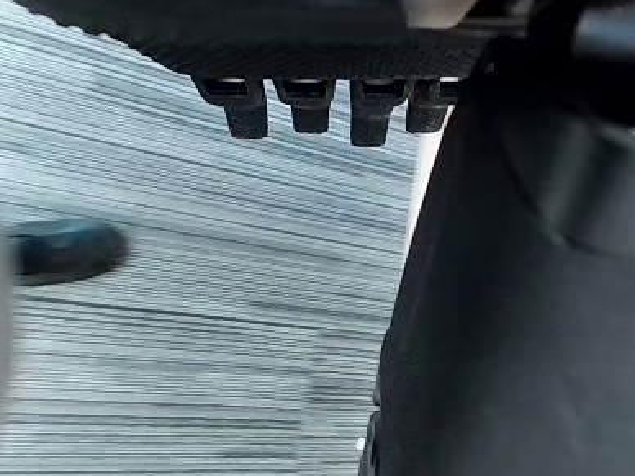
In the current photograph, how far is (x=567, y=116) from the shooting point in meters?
0.04

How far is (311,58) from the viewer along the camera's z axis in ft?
0.25

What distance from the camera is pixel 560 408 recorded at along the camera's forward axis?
0.06m

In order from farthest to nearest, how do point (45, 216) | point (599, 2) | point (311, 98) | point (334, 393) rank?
point (334, 393) > point (45, 216) > point (311, 98) > point (599, 2)

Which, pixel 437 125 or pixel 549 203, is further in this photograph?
pixel 437 125

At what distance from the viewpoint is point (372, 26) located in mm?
56

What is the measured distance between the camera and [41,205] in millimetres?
547

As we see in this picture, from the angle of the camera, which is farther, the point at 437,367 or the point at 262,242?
the point at 262,242

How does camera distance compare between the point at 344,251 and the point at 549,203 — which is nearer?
the point at 549,203

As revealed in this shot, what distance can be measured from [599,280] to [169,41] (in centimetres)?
6.3

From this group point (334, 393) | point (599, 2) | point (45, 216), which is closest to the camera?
point (599, 2)

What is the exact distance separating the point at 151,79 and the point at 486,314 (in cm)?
61.1

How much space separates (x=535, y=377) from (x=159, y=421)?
0.61 meters

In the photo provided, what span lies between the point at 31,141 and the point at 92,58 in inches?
4.57

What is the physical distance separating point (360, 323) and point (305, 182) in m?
0.21

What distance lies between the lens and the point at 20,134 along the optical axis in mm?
539

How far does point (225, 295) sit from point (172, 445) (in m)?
0.18

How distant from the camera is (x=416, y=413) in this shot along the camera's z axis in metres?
0.06

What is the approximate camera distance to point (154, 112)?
0.59 m

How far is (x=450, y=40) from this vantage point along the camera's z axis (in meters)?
0.06

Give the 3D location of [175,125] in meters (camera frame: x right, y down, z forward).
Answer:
(-0.172, -0.139, 0.600)

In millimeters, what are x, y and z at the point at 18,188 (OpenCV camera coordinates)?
(-320, -53, 538)

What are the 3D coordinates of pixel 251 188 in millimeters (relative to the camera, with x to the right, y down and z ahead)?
(-86, -64, 637)
